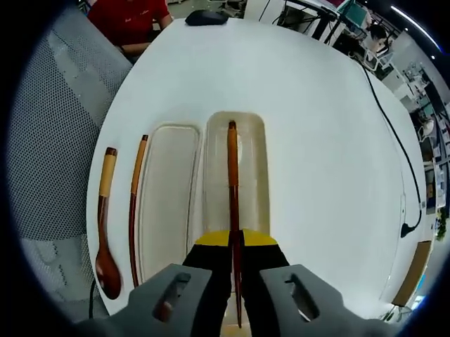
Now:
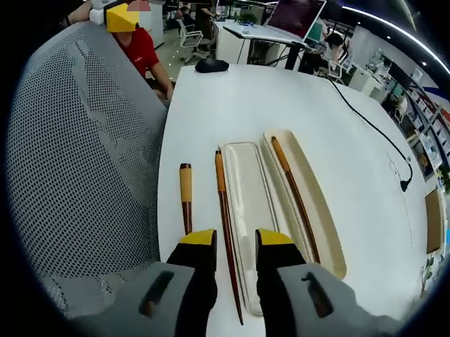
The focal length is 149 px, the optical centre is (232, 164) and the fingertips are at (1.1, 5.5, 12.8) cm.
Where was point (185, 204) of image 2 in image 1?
[101, 199]
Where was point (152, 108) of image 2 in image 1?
[114, 66]
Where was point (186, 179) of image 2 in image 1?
[107, 168]
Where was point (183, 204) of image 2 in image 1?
[99, 199]
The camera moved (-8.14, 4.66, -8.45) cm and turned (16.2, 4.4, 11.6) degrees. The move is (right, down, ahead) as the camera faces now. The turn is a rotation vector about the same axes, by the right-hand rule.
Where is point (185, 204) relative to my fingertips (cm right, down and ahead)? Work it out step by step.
Match in image 1: (101, 199)
Lens distortion: too large to triangulate
Depth: about 16.6 cm
Right of the camera: about -5.6 cm
Down from the camera: about 4.7 cm
From the fingertips = (right, down, depth) - fingertips = (-5.6, 4.7, 16.6) - (1.1, 5.5, 12.8) = (-6.7, -0.8, 3.8) cm
Between the fingers? no
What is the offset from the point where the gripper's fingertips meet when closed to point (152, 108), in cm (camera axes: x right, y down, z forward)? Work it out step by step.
Match in image 1: (114, 66)
Lens distortion: too large to triangulate
Depth: about 23.8 cm
Right of the camera: about -15.1 cm
Down from the camera: about -10.6 cm
From the fingertips = (right, down, depth) - fingertips = (-15.1, -10.6, 23.8) - (1.1, 5.5, 12.8) = (-16.2, -16.1, 11.0) cm
Between the fingers? no
